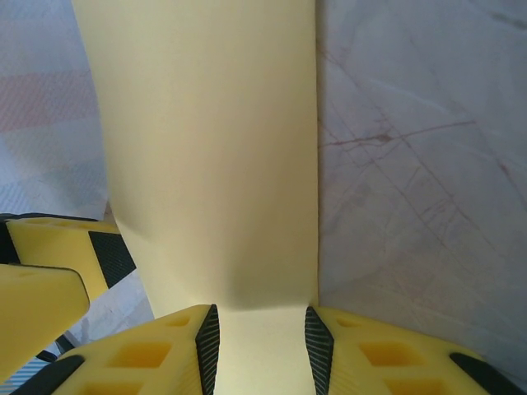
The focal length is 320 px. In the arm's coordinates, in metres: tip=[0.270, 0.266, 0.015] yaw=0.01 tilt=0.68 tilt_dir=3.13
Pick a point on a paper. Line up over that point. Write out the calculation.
Paper: pixel (214, 148)
Spot straight below the gripper: (278, 307)
Gap right in the image: about -0.021 m
Gap up in the image: about 0.047 m
Image right, in the arm's axes = (cos(yaw), sin(yaw)) = (cos(0.01), sin(0.01)) = (1.000, 0.010)
Image up, in the arm's axes = (-sin(yaw), cos(yaw)) = (-0.010, 1.000)
Move = gap right * image right + gap up * image up = -0.021 * (1.000, 0.010) + 0.047 * (-0.010, 1.000) = (-0.021, 0.047) m
Goal = tip + move = (0.270, 0.266) + (-0.021, 0.047) = (0.249, 0.313) m
Distance to move = sqrt((-0.021)^2 + 0.047^2) = 0.051 m
Lined up to begin with (within 0.02 m)? 0.051 >= 0.02, so no
